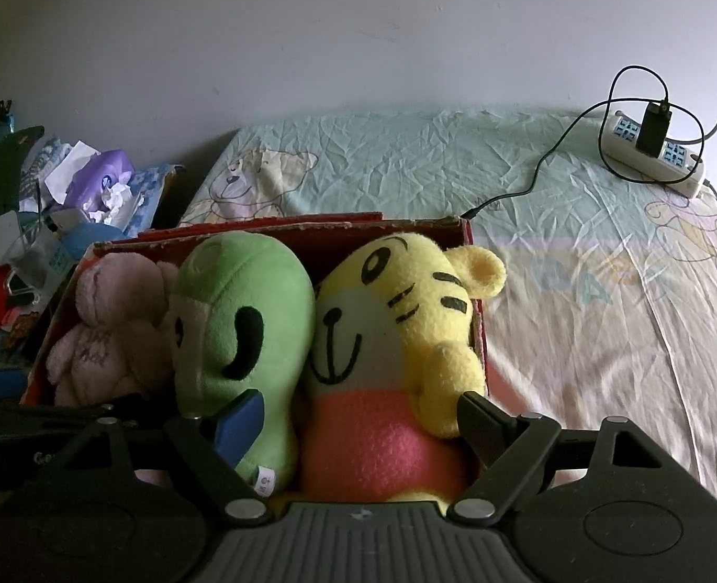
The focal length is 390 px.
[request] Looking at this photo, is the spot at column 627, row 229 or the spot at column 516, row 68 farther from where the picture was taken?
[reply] the spot at column 516, row 68
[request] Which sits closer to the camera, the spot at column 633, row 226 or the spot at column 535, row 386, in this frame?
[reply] the spot at column 535, row 386
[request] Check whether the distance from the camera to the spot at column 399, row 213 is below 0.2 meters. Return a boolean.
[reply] false
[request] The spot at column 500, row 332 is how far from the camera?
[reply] 0.317 meters
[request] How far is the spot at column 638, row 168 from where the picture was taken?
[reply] 0.414 meters
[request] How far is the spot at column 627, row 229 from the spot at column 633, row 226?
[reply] 0.013 meters
